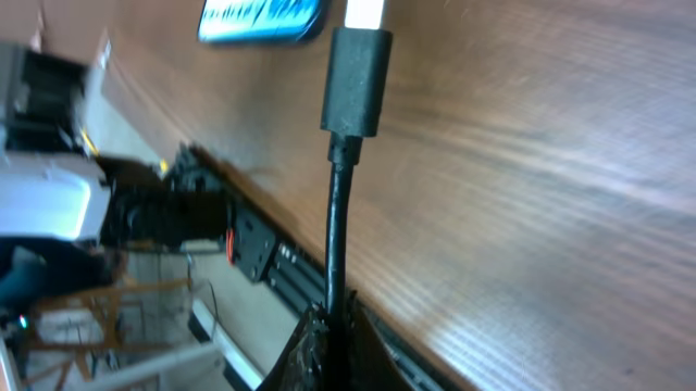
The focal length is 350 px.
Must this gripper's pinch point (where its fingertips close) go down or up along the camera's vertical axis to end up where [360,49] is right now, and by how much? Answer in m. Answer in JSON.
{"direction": "up", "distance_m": 0.068}

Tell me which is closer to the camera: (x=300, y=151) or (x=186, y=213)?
(x=186, y=213)

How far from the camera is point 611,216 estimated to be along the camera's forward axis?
9.07 inches

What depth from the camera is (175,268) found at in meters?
2.29

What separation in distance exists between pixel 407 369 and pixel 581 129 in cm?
23.0

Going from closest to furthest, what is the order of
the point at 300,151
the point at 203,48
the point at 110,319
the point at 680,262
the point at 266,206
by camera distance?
1. the point at 680,262
2. the point at 300,151
3. the point at 266,206
4. the point at 203,48
5. the point at 110,319

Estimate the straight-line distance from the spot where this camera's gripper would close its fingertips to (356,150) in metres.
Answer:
0.05

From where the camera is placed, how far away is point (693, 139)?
8.21 inches

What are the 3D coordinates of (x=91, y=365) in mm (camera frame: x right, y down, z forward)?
(-2000, 1360, 2764)

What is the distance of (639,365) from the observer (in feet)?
0.72

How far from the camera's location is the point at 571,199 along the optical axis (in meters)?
0.24

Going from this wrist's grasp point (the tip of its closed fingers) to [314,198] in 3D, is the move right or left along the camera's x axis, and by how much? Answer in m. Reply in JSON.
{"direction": "left", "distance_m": 0.032}

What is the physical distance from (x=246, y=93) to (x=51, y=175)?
0.801 feet

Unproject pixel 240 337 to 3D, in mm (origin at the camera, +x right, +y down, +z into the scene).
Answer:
(-559, 773, 1892)

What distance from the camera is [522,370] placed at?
0.848 feet

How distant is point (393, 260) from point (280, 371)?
0.892 ft

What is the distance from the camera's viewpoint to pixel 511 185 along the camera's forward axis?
10.52 inches

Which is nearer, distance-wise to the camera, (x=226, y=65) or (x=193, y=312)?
(x=226, y=65)

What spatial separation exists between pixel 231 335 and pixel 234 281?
0.29m

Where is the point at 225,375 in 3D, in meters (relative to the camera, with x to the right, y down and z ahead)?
(-0.635, 0.969, 1.871)

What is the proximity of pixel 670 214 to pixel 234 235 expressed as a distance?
0.39 meters

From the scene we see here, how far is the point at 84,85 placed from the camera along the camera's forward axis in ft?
12.33

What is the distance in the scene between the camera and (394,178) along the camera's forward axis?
32.7cm

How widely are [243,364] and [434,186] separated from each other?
1809 millimetres

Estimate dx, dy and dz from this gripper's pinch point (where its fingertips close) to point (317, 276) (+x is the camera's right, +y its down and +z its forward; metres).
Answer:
(-0.028, 0.050, 0.266)

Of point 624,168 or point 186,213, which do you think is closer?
point 624,168

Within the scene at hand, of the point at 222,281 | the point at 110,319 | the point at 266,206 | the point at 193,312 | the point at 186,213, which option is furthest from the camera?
the point at 110,319
